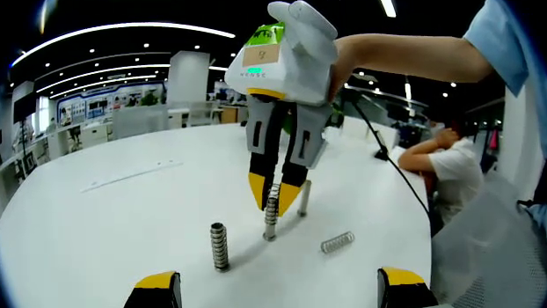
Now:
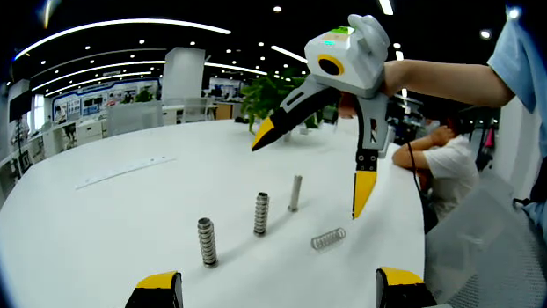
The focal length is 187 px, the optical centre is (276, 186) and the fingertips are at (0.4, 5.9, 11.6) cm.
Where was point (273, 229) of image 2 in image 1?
[283, 233]
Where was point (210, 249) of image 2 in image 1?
[222, 253]
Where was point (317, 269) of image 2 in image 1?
[325, 274]
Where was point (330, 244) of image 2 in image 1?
[339, 247]
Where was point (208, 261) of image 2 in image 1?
[220, 265]
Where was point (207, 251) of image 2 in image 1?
[219, 255]
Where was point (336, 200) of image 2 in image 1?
[345, 204]
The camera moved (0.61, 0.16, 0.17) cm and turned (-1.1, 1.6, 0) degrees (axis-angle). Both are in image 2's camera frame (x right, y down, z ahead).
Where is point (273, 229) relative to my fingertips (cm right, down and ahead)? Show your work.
Match in image 1: (283, 233)
Lens distortion: small
With the camera's turn undone = (283, 233) rotated by (1.1, -1.6, 0) degrees = (278, 229)
Parallax in x = 278 - 273 = 5 px, too small to triangulate
Depth by eye ≈ 25.4 cm
Right of the camera = (x - centre x) · depth / focal length = (273 - 276) · 25.4 / 187 = -0.4 cm
Down from the camera = (y - centre y) · depth / focal length = (229 - 186) · 25.4 / 187 = 5.8 cm
Offset = (right, down, depth) - fingertips = (-0.4, 5.8, 25.4) - (0.4, 5.9, 11.6) = (-0.8, -0.1, 13.8) cm
Between the fingers? no
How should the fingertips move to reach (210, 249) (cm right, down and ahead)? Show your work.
Match in image 1: (222, 253)
Lens distortion: small
With the camera's turn undone = (222, 253) rotated by (1.1, -1.6, 0) degrees = (217, 250)
Parallax in x = 217 - 210 = 7 px, too small to triangulate
Depth by eye ≈ 16.9 cm
Right of the camera ≈ -6.5 cm
Down from the camera ≈ 6.2 cm
Offset = (right, down, depth) - fingertips = (-6.5, 6.2, 16.9) - (0.4, 5.9, 11.6) = (-6.9, 0.3, 5.3) cm
Between the fingers? no
